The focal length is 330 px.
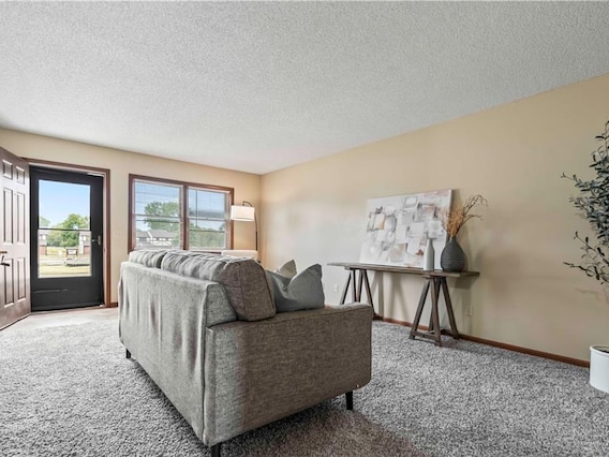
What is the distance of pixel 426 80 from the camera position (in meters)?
2.88

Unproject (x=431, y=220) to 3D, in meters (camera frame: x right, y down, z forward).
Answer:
(1.48, -0.09, 3.85)

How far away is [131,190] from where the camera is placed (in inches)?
213

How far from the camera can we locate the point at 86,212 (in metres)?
5.22

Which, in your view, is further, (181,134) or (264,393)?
(181,134)

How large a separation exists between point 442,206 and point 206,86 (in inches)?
109

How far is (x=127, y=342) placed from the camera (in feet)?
9.19

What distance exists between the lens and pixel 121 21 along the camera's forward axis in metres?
2.17

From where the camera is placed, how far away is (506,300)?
128 inches

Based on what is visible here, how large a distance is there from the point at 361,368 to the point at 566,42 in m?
2.62

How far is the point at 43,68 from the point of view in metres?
2.79

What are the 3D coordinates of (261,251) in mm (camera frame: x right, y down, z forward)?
(-885, 473, 6885)

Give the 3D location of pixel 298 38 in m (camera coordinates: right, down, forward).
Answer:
(-0.04, -1.31, 2.31)

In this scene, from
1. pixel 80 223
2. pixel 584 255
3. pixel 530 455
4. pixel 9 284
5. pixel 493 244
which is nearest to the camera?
pixel 530 455

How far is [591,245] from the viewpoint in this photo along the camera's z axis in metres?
2.74

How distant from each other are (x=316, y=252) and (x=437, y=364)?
119 inches

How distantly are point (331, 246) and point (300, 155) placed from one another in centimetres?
156

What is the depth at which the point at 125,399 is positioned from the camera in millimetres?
2148

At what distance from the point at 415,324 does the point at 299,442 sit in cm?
218

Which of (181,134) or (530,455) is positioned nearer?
(530,455)

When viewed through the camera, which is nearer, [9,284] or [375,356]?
[375,356]

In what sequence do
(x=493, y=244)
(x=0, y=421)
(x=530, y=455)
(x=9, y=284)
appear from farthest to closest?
(x=9, y=284) → (x=493, y=244) → (x=0, y=421) → (x=530, y=455)

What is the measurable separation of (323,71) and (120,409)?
9.09 feet
